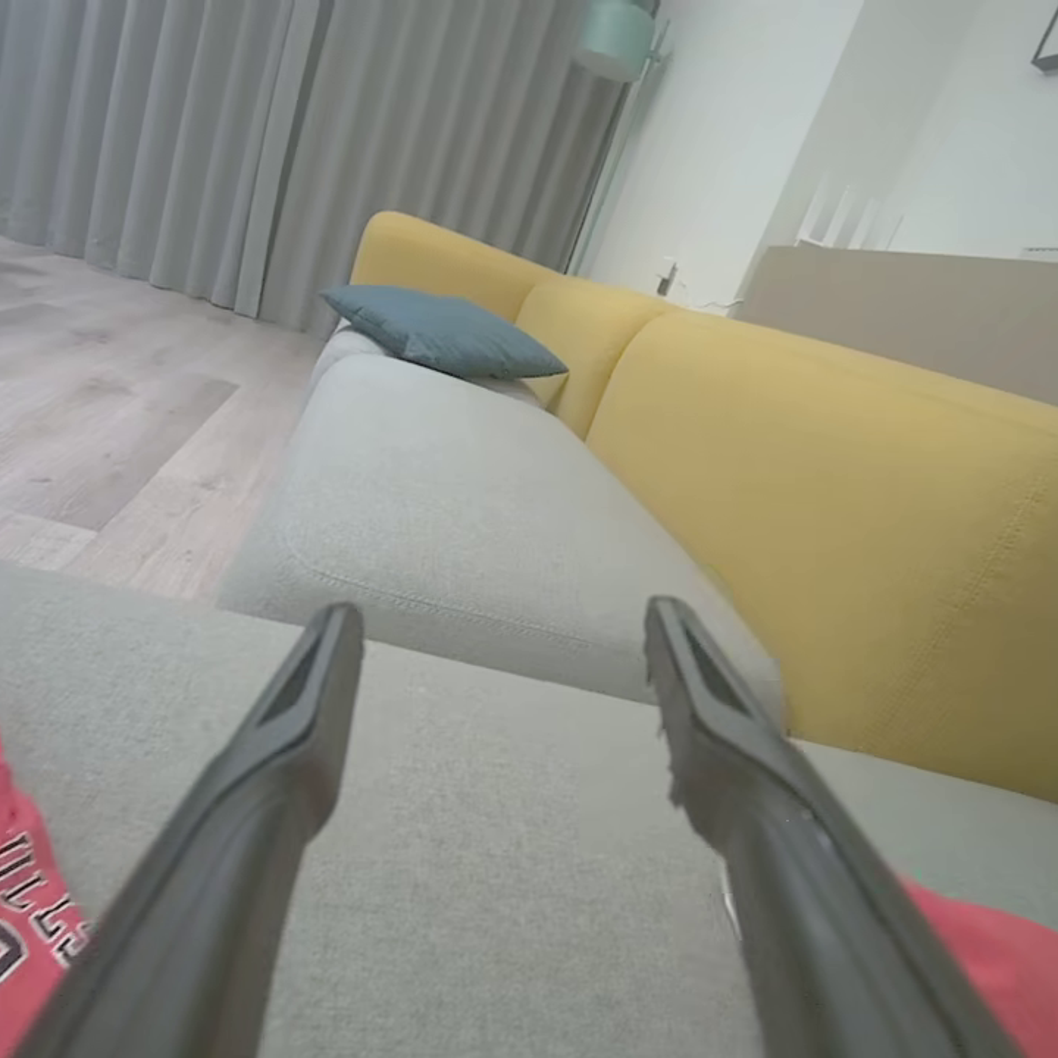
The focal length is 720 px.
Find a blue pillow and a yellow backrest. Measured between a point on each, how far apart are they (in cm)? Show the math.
Blue pillow: pixel (429, 328), depth ≈ 164.8 cm
Yellow backrest: pixel (958, 548), depth ≈ 65.6 cm
Offset across the image ≈ 78.3 cm
Depth offset = 164.8 - 65.6 = 99.2 cm
Distance = sqrt(offset across the image^2 + depth offset^2) = sqrt(78.3^2 + 99.2^2) = 126.4 cm
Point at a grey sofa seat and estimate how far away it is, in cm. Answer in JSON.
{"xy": [448, 516], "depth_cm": 73.4}
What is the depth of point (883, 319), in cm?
130.5
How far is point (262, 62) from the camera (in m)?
3.051
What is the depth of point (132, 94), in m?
3.037
